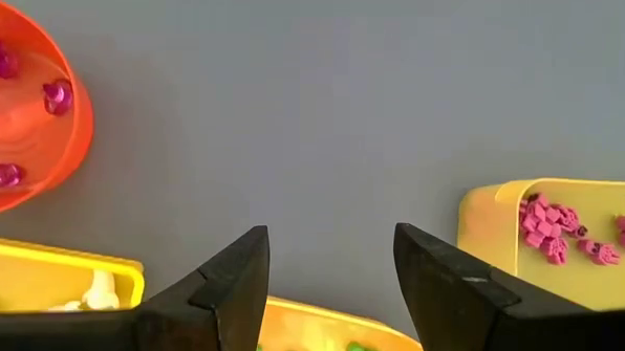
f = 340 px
If this image were displayed mirrored, would the part of the yellow tray located at (x=591, y=284) show up on the right or left half?

Left.

Which side of the image centre is crowded by the orange bowl located at (x=17, y=135), left or right?

Left.

Trimming one side off the image so that the orange bowl located at (x=17, y=135) stays in, which side goes, the left or right?

Right.

